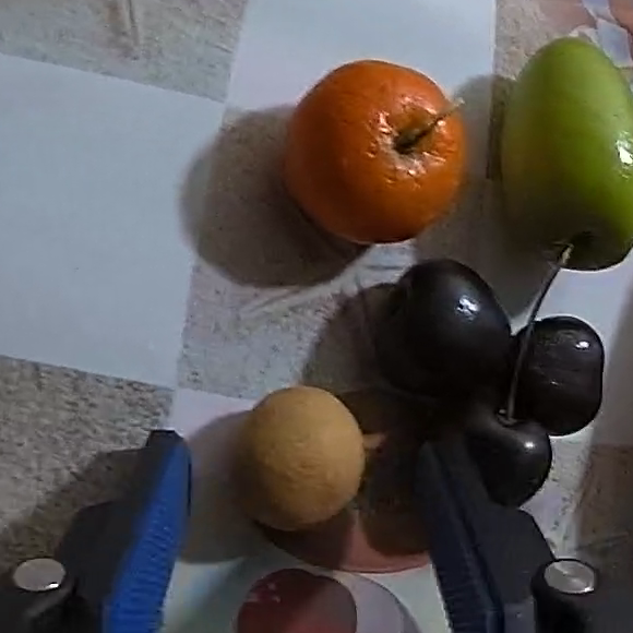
Is the smaller green oval fruit seen at (575,146)'s pixel column index in the image higher than the small round tan fruit seen at (302,456)'s?
1: yes
2: no
Answer: 1: yes
Is it true or false that the smaller green oval fruit seen at (575,146) lies on the side of the small round tan fruit seen at (302,456) opposite the left?
1: false
2: true
Answer: 2: true
